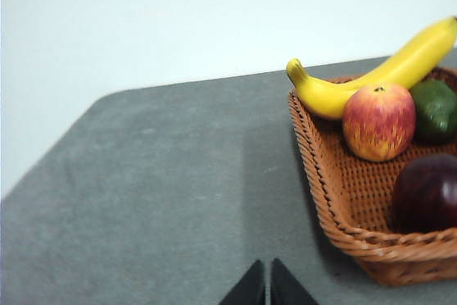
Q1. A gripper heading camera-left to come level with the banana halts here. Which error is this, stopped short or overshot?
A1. overshot

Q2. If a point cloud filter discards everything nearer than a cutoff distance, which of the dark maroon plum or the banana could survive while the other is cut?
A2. the banana

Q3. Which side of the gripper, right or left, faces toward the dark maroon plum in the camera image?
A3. right

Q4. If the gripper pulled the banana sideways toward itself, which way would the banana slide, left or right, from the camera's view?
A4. left

